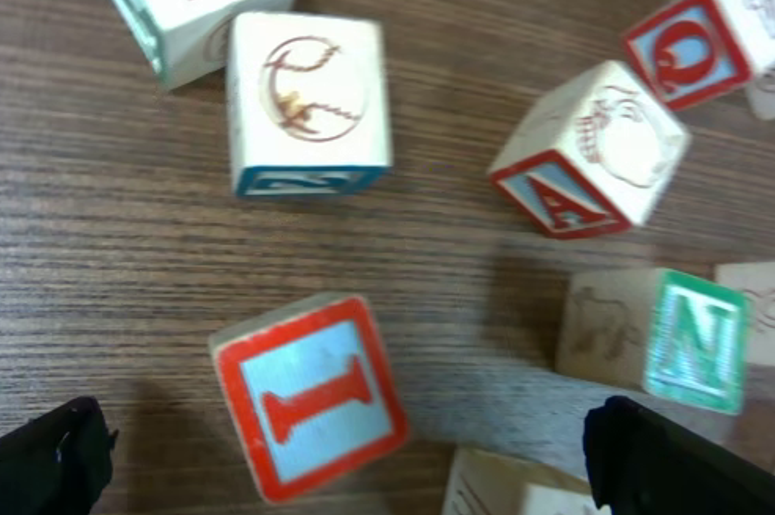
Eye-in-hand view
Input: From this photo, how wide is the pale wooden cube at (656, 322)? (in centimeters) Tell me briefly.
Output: I'd say 2.9 cm.
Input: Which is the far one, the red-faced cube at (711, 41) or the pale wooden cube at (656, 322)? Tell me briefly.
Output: The red-faced cube is further.
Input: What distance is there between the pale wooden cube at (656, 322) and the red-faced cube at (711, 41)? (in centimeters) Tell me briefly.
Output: roughly 8.4 cm
